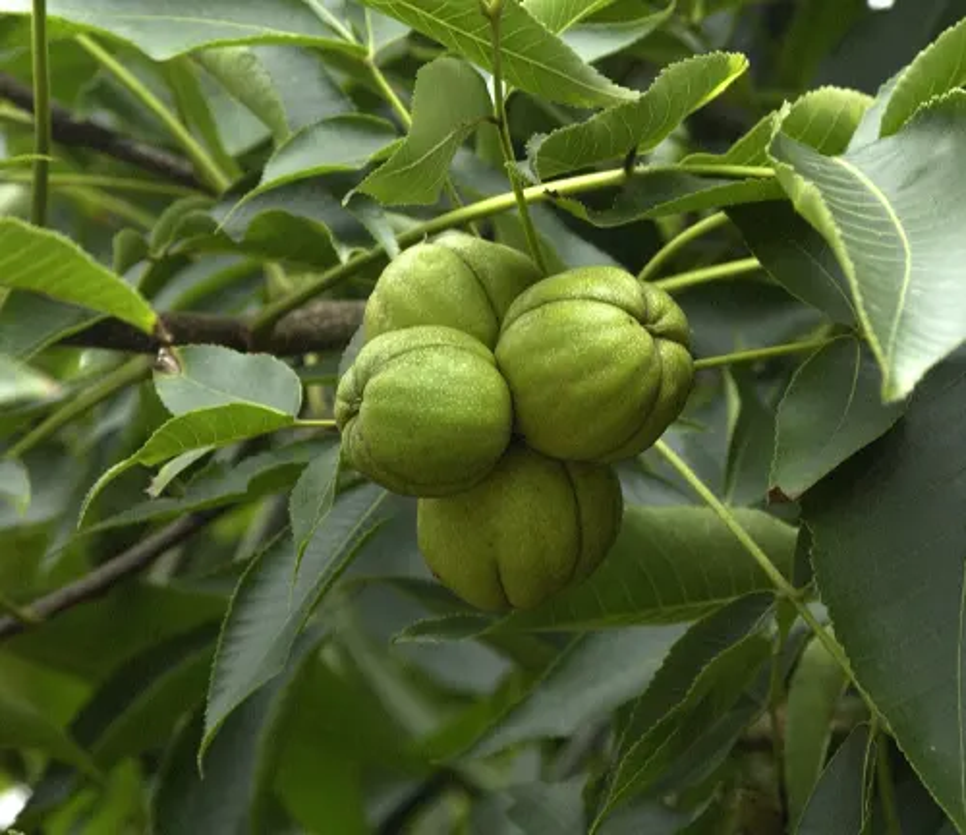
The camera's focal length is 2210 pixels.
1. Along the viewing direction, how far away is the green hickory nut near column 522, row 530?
About 40.7 centimeters.
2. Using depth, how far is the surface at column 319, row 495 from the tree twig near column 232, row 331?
About 10.0 centimeters.
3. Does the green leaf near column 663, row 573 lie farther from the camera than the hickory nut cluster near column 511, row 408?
Yes.
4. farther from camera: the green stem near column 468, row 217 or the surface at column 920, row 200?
The green stem near column 468, row 217.
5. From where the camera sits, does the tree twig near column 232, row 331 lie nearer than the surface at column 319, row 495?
No.
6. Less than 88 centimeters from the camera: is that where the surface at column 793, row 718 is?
Yes.
